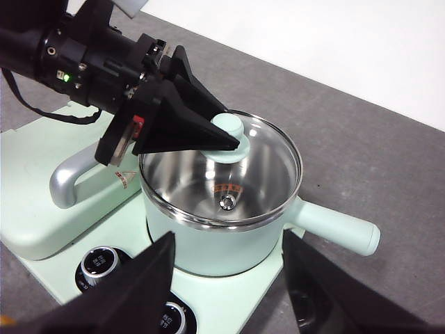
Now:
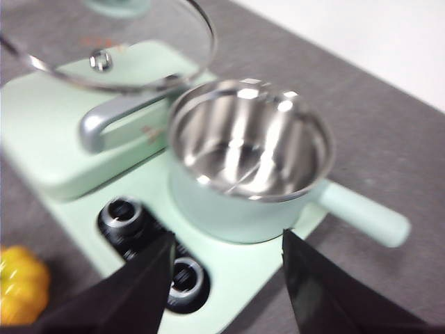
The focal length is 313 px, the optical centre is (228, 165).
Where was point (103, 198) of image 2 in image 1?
[81, 251]
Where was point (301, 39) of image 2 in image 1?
[265, 64]
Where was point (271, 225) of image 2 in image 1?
[250, 254]
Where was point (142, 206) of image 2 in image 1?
[119, 254]
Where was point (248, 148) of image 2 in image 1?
[221, 178]
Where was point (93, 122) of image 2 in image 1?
[65, 175]
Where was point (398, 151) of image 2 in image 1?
[369, 160]
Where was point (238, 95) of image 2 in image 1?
hidden
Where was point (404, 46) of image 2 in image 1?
[361, 60]
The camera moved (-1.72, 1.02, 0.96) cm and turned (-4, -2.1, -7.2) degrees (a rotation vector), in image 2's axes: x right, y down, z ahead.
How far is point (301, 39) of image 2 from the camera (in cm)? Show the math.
Same point in image 1: (265, 64)
Lens distortion: small
With the camera's turn undone = (265, 64) rotated by (4, 2.1, 7.2) degrees = (292, 45)
Shift in x = 292 − 301 = -9 px, too small to triangulate
Estimated depth ≈ 73.2 cm
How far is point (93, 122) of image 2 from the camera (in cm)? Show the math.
Same point in image 1: (65, 175)
Lens distortion: small
With the camera's turn undone = (65, 175) rotated by (4, 2.1, 7.2) degrees = (80, 134)
Shift in x = 80 − 93 = -13 px
Pixels from centre = 80 − 228 = -148 px
Depth = (focal length × move right − pixels from centre × move ahead) / shift = (313 × (-1.72) − (-148) × 0.96) / (-13) = (-538.36 − (-142.08)) / (-13) = -396.28 / (-13) = 30.5 cm
